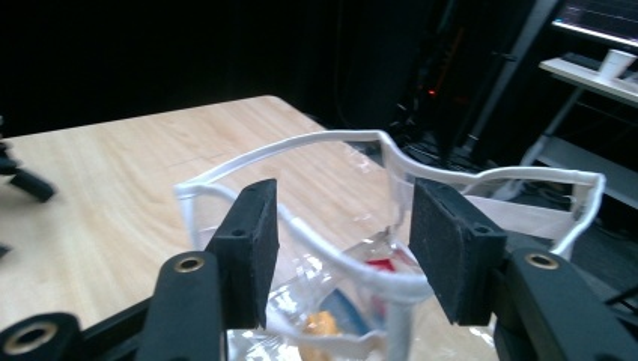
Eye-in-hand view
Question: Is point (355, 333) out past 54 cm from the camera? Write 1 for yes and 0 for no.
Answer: 0

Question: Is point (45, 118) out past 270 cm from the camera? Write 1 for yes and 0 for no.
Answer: 0

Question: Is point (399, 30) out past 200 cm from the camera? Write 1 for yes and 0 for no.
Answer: 0

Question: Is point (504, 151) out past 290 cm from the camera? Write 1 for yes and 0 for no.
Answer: 0

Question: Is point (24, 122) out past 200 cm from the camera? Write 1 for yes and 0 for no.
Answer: 0

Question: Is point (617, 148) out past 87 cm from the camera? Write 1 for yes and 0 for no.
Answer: 1

